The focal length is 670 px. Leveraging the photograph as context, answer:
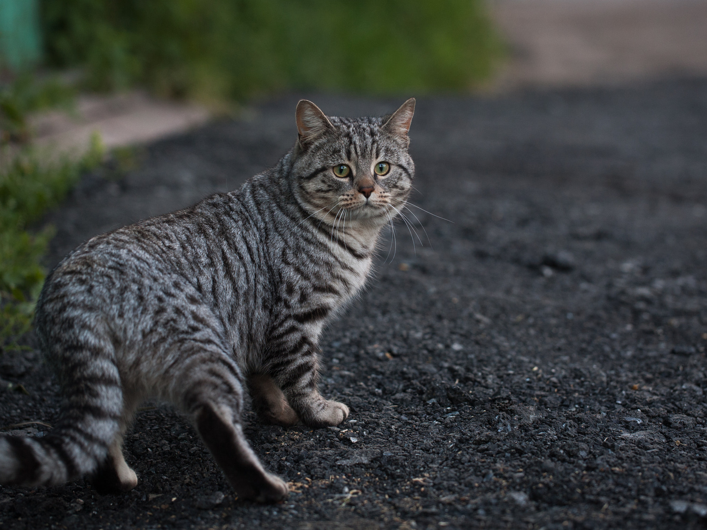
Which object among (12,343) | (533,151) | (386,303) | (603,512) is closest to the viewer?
(603,512)

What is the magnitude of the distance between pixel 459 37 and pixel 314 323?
12.3 metres

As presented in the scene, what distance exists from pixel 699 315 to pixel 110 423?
3655 mm

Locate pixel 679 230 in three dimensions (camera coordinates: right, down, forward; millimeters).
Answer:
(2914, -306, 6052)

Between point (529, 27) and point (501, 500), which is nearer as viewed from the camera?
point (501, 500)

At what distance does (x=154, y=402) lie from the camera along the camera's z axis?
3303 mm

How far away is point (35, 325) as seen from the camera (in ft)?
8.57

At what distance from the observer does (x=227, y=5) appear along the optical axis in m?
9.08

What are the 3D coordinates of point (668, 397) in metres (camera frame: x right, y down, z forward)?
(1.51, 0.64, 3.24)

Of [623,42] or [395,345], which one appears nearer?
[395,345]

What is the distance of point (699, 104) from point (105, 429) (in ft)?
40.0

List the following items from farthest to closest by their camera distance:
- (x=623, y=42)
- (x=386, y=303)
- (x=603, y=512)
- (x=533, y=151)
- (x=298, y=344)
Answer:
(x=623, y=42) > (x=533, y=151) > (x=386, y=303) > (x=298, y=344) > (x=603, y=512)

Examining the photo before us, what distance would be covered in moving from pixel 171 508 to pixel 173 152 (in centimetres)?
518

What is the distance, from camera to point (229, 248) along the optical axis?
296 centimetres

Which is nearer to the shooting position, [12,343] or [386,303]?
[12,343]

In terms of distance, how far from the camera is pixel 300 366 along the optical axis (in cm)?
297

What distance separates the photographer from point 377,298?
433cm

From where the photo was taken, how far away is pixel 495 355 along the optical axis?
362cm

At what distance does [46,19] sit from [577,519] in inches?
289

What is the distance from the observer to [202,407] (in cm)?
236

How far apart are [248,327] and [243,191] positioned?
2.42ft

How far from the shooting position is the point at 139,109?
7786 millimetres

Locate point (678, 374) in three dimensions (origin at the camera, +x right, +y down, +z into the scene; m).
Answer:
(1.68, 0.57, 3.50)
